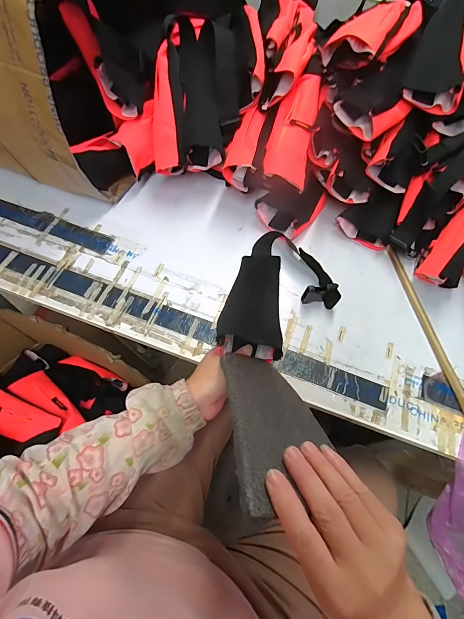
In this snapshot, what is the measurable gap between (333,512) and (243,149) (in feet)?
1.834

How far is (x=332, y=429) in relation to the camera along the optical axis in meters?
1.003

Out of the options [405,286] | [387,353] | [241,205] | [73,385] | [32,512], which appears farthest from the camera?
[73,385]

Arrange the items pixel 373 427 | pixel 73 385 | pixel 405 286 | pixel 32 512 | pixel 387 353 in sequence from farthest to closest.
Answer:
1. pixel 73 385
2. pixel 405 286
3. pixel 387 353
4. pixel 373 427
5. pixel 32 512

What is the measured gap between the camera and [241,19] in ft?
2.016

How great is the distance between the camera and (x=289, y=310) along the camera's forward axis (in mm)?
558

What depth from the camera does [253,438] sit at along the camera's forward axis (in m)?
0.274

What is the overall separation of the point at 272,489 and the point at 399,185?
577 millimetres

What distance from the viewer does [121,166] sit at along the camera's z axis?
2.028ft

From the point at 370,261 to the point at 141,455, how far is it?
518 millimetres

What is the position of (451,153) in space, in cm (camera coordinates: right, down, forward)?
(37.5, -26.6, 54.1)

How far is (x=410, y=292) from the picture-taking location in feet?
1.876

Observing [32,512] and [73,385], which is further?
[73,385]

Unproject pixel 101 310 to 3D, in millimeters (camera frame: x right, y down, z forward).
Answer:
(-224, 2, 543)

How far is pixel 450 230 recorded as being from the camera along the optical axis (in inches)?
21.66

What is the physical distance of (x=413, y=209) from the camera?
55.3 centimetres

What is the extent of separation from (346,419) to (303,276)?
258 millimetres

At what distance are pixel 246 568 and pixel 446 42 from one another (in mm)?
909

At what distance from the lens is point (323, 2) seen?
736 mm

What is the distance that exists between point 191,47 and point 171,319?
53.7 centimetres

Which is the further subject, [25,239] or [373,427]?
[25,239]

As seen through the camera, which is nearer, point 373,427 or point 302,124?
point 373,427

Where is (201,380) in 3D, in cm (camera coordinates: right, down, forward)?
(-3.8, 8.9, 39.7)
